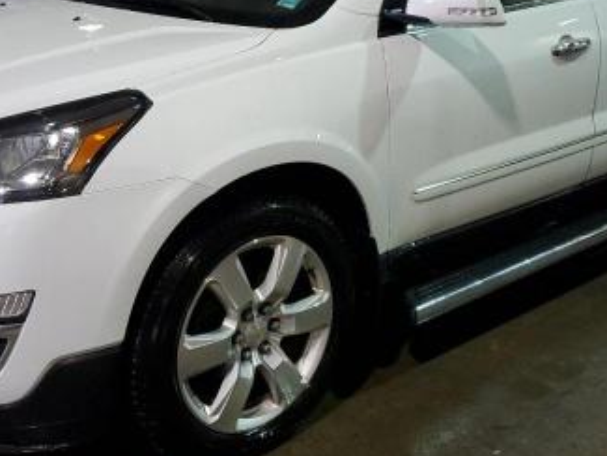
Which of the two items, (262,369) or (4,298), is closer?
(4,298)

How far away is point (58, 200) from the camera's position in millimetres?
2105

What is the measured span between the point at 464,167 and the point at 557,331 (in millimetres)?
830

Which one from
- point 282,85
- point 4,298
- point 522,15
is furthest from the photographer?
point 522,15

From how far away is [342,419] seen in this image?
9.53ft

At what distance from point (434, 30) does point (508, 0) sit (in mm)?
418

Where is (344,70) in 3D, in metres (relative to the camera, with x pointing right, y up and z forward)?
(0.11, 0.43, 2.61)

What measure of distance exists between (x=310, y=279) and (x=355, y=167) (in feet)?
1.13

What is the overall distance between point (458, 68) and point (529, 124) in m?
0.42

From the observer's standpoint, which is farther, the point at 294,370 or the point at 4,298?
the point at 294,370

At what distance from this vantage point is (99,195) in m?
2.14

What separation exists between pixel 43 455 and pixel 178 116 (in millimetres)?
1073

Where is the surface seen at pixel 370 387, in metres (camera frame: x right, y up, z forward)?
(0.21, -0.50, 3.09)

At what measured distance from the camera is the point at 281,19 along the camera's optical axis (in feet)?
8.68

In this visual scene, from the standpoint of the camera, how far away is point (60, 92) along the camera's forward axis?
2.24 m

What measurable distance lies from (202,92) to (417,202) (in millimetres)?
849

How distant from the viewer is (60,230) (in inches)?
83.0

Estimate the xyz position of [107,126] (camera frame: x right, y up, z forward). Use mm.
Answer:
(-453, 235, 2195)

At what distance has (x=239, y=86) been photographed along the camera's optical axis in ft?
7.87

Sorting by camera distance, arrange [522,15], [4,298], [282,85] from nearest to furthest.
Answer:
1. [4,298]
2. [282,85]
3. [522,15]

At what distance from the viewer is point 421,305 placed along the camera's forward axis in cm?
291

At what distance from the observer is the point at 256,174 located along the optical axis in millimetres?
2471

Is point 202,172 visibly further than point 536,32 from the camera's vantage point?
No
